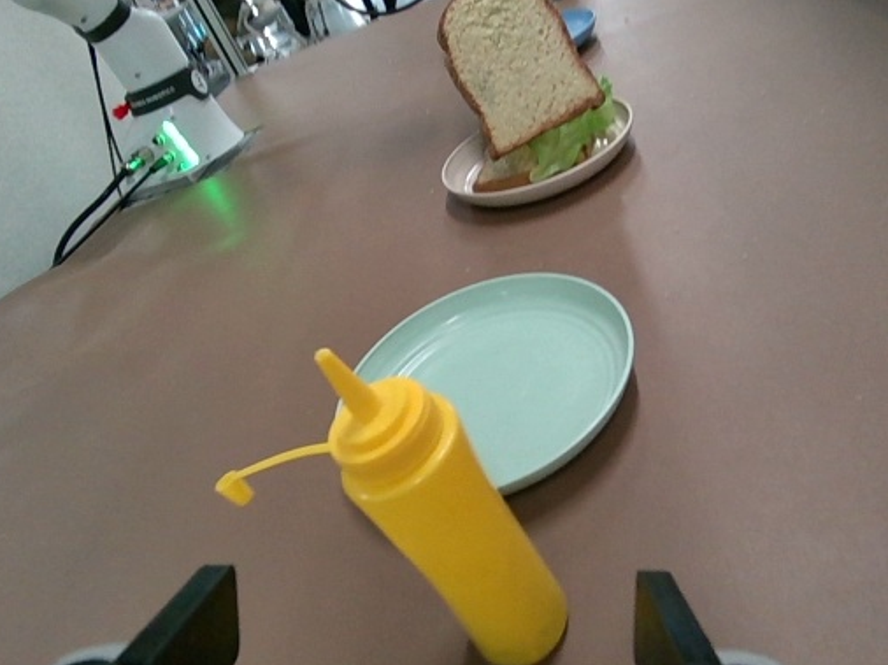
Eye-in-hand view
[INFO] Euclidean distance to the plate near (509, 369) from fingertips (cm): 29.0
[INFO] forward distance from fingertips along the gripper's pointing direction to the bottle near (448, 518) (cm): 6.8
